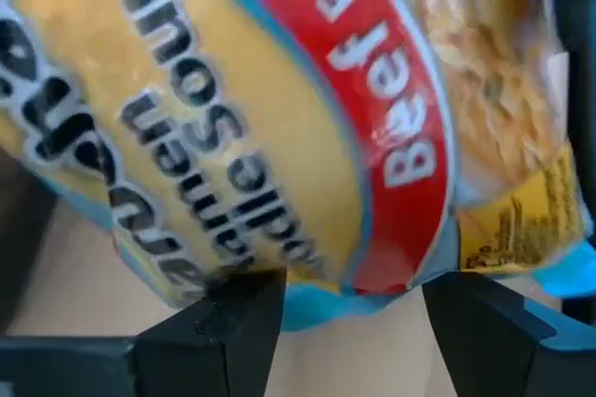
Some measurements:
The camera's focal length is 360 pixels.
How far does the packet seen at (261, 131) sit from the gripper fingertips in millimeters? Tell me briefly.
56 millimeters, roughly.
